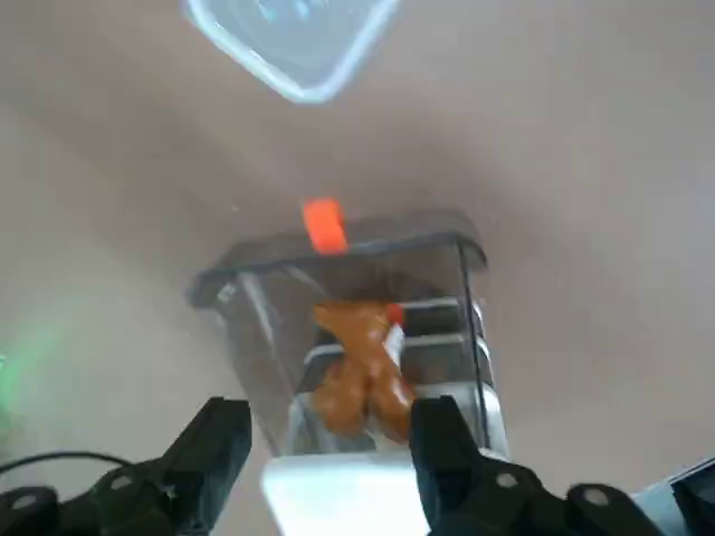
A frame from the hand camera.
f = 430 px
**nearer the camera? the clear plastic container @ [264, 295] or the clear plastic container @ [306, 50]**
clear plastic container @ [306, 50]

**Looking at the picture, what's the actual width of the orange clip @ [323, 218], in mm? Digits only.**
29

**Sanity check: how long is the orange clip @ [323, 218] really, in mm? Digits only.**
43

